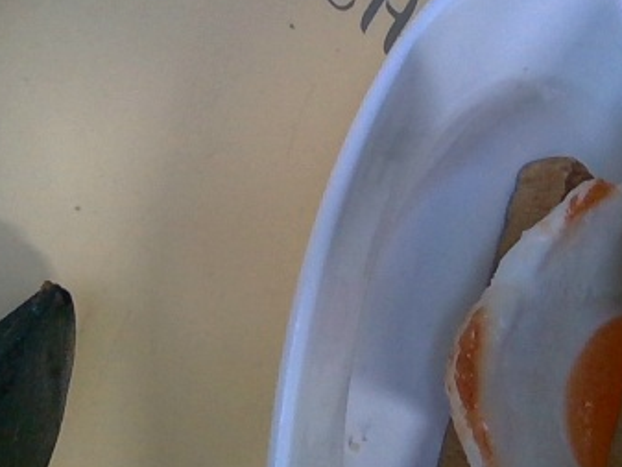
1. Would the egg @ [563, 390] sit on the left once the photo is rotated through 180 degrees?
yes
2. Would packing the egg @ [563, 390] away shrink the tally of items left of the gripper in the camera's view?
no
